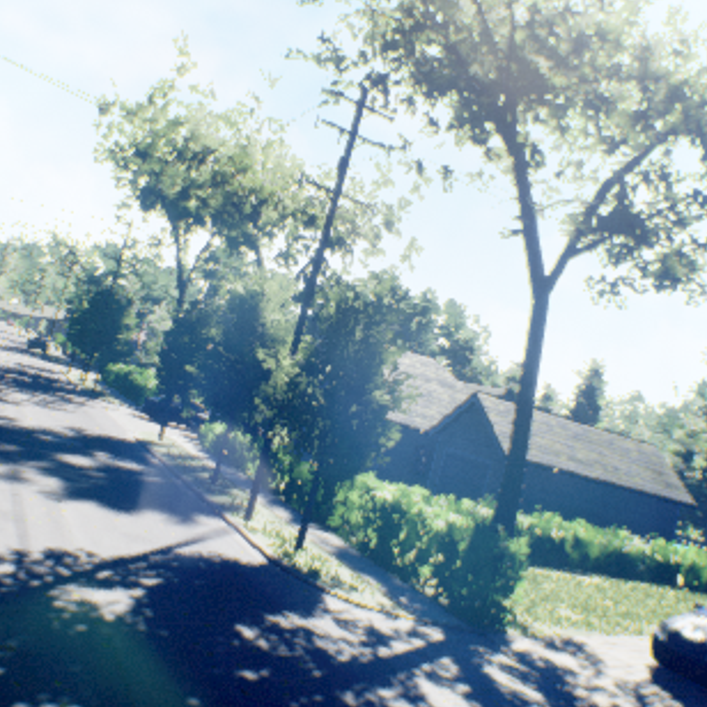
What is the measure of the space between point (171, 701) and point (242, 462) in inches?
811

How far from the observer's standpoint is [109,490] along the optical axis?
1859 cm

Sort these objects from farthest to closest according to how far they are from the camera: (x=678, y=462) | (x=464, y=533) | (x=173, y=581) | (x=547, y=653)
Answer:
(x=678, y=462) > (x=464, y=533) > (x=547, y=653) > (x=173, y=581)

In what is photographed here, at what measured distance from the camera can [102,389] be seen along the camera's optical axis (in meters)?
50.8

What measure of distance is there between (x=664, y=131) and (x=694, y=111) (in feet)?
6.68

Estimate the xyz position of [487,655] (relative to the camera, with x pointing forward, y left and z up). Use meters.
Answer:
(13.65, -2.37, -5.45)

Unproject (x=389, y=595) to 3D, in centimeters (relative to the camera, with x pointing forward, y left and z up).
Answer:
(1568, -68, -507)

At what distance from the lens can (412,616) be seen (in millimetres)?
14573

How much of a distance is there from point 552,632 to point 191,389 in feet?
62.0

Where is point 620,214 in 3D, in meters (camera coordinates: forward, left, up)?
(20.55, -7.25, 3.84)

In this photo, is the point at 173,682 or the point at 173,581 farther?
the point at 173,581

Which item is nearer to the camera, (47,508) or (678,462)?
(47,508)

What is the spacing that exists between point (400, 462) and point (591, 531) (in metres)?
13.4

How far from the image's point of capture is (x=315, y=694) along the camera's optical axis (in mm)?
9682

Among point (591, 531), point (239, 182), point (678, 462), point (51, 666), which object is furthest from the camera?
point (678, 462)

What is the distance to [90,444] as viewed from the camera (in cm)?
2527

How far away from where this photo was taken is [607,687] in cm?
1363

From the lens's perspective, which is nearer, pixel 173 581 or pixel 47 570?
pixel 47 570

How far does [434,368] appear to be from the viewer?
45.6 meters

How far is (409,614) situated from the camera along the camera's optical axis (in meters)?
14.7

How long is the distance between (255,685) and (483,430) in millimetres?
24076

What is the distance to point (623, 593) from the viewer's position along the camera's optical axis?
23.6 meters

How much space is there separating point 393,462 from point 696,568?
14.9 meters
